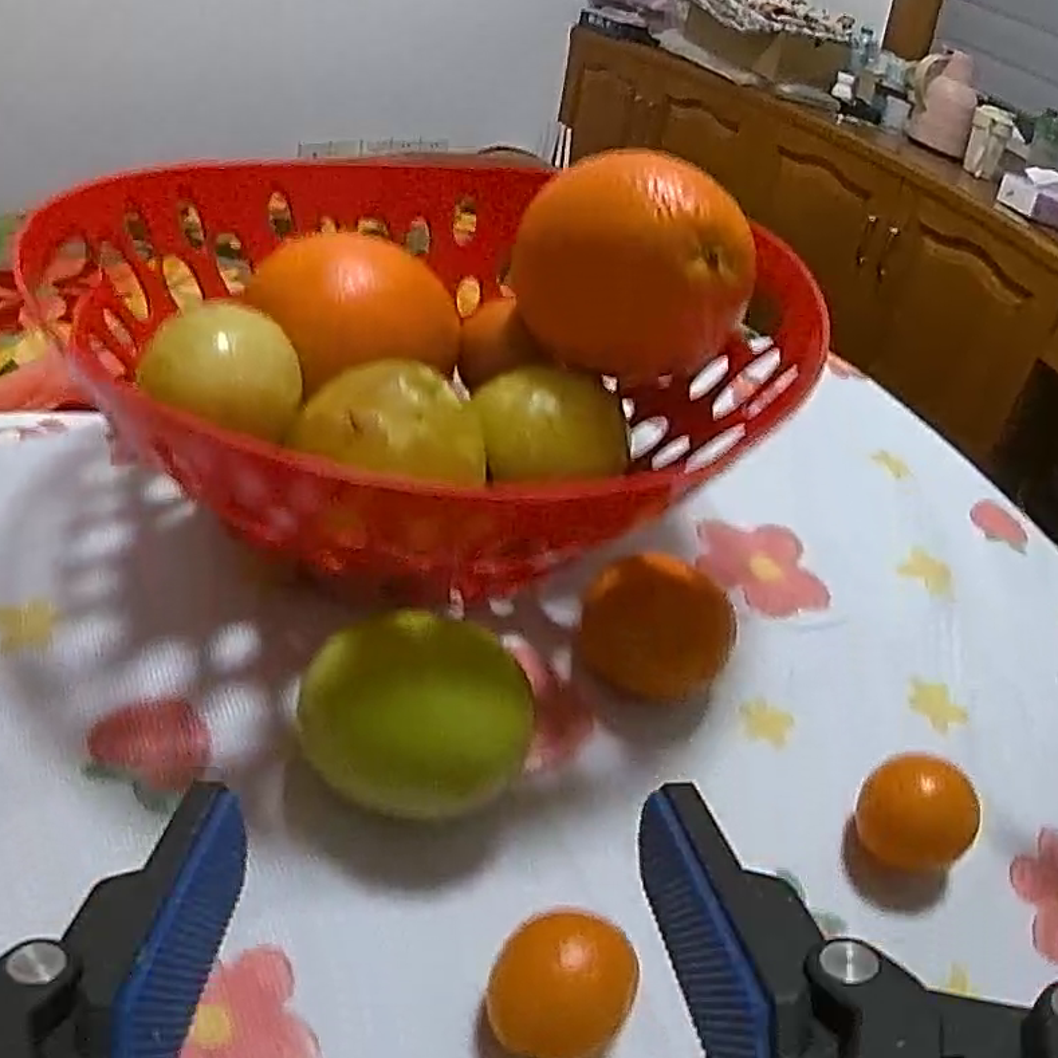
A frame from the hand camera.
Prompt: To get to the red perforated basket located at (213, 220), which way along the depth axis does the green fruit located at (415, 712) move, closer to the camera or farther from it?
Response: farther

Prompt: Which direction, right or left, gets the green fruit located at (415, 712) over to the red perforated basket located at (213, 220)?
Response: left

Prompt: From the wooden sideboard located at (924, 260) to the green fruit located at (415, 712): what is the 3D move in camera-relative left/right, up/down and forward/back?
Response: 34.1 inches left, 24.2 inches down, 41.4 inches back

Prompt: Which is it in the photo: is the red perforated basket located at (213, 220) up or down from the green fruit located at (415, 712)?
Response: up

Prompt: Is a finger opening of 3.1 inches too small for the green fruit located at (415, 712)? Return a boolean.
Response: false

